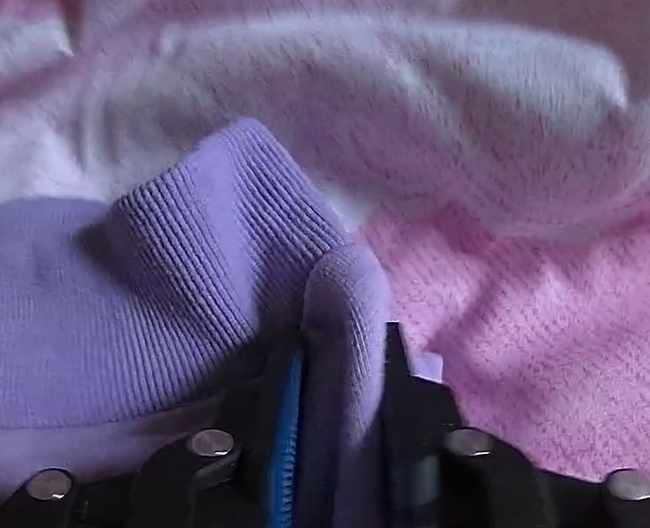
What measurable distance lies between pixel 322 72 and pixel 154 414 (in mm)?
102

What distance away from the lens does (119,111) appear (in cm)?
17.3

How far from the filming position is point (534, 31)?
134 mm

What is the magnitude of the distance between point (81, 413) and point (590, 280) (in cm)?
13.8

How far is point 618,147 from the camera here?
0.393ft

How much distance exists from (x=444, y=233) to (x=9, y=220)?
13.3 cm

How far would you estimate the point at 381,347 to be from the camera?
0.326ft

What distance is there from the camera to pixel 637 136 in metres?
0.117

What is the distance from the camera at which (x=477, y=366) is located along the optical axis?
134 mm

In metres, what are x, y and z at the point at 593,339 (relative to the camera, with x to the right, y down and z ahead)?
(0.070, 0.021, 0.129)

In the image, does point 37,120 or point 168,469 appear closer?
point 168,469

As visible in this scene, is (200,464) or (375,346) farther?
(375,346)

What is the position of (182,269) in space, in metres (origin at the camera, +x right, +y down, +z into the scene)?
(-0.032, 0.002, 0.117)

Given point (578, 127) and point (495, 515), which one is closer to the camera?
point (495, 515)

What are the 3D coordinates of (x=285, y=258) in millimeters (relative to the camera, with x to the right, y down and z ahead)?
(-9, -1, 119)

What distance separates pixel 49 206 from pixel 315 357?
0.101m

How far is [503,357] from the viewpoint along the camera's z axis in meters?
0.133

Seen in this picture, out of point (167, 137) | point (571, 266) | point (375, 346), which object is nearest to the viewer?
point (375, 346)

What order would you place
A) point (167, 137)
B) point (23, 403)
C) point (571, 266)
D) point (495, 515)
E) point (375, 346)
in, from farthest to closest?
point (167, 137)
point (571, 266)
point (23, 403)
point (375, 346)
point (495, 515)

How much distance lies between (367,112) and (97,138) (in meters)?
0.099

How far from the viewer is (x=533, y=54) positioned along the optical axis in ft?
0.416

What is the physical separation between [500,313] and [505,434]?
3.5cm

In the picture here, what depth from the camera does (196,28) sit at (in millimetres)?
163
